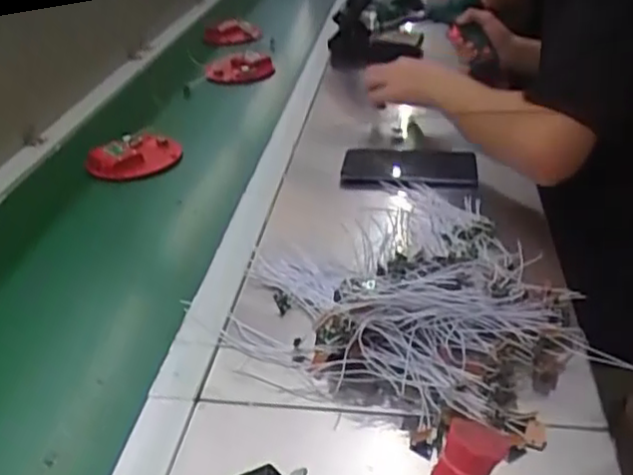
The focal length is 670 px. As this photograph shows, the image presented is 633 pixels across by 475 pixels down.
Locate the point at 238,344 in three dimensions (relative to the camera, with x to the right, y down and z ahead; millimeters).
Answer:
(-65, 90, 559)

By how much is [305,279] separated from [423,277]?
13.1 cm

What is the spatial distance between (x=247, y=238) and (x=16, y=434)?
0.487 meters

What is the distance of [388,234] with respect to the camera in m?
0.687

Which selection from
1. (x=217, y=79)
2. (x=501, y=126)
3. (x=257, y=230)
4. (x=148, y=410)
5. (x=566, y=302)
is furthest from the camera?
(x=217, y=79)

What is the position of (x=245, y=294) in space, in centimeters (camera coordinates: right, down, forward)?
(-6.4, 5.2, 60.5)

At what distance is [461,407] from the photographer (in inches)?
18.78

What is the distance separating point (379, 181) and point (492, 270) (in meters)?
0.242

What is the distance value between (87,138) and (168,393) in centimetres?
43.8

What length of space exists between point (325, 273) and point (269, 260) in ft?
0.190

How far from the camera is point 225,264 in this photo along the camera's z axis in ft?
2.073

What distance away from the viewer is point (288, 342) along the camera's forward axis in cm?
55.2

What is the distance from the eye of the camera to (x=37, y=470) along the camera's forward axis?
3.020 feet

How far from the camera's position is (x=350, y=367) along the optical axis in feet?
1.691

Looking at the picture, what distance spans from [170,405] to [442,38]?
84.9cm

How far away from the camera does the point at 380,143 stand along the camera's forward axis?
3.075ft

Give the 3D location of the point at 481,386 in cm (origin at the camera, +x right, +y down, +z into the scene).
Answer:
(12.0, 10.8, 48.5)

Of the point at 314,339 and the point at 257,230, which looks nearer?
the point at 314,339

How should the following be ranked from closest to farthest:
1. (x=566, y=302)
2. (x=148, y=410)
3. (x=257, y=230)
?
(x=148, y=410), (x=566, y=302), (x=257, y=230)

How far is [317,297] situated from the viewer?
0.593m

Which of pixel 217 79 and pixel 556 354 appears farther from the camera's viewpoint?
pixel 217 79

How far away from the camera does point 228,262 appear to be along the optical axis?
2.081 feet

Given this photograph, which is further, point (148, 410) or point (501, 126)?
point (501, 126)
